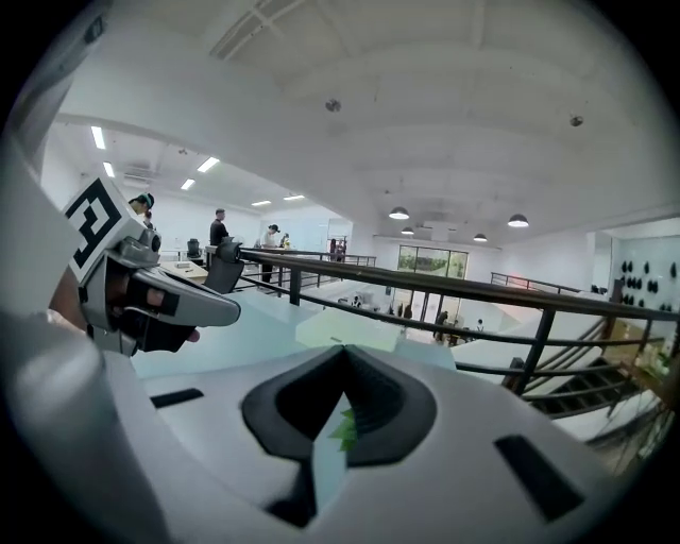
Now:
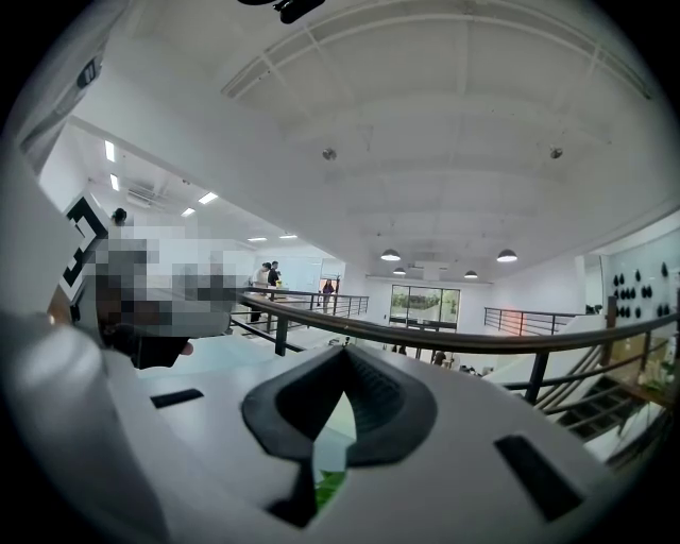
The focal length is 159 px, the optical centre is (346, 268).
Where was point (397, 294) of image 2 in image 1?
[405, 255]
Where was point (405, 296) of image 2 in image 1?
[412, 258]
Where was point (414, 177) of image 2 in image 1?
[425, 132]
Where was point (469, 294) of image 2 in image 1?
[476, 258]
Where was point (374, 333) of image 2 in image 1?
[386, 277]
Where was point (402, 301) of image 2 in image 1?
[409, 262]
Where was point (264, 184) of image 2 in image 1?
[264, 143]
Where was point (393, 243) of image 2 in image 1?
[402, 201]
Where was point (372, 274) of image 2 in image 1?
[379, 234]
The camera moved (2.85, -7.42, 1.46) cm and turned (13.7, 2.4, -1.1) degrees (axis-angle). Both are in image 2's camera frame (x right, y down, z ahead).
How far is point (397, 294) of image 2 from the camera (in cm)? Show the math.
Same point in image 1: (405, 255)
Lens distortion: small
Without the rotation = (405, 255) rotated by (-13.7, -2.4, 1.1) degrees = (398, 294)
Disparity in x = 398 - 397 = 1 px, too small to triangulate
Depth by eye ≈ 731.4 cm
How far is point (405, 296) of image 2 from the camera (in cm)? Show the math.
Same point in image 1: (412, 258)
Lens distortion: small
Without the rotation = (412, 258) rotated by (-13.7, -2.4, 1.1) degrees = (405, 297)
Disparity in y = 297 - 296 = 1 px, too small to triangulate
Depth by eye ≈ 715.5 cm
